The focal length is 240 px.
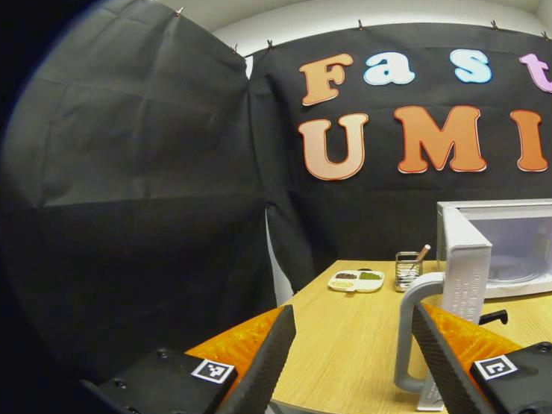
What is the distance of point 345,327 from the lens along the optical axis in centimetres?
42.0

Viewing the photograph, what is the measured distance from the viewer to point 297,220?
3.932 ft

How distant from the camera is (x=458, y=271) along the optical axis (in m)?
0.111

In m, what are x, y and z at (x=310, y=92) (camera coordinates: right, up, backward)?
(0.134, 0.636, -1.048)

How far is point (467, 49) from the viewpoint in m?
0.612

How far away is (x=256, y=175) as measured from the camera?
1179 mm

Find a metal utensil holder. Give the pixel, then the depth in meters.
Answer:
(407, 269), 0.566 meters

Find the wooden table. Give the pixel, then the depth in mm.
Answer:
[347, 353], 324 mm

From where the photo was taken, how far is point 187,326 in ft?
2.442

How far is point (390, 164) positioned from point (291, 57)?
945 millimetres

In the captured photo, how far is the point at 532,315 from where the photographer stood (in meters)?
0.207

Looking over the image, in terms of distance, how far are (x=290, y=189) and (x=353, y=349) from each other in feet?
3.026

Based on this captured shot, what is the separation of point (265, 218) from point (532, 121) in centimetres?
135.6

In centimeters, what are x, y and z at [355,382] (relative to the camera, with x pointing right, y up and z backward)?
(8.7, -28.7, -24.2)

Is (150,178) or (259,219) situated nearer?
(150,178)

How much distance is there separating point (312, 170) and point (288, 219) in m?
0.307

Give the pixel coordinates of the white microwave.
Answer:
(541, 245)

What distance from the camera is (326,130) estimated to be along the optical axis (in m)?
0.997

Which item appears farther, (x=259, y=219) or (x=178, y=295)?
(x=259, y=219)

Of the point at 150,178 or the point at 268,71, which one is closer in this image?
the point at 150,178
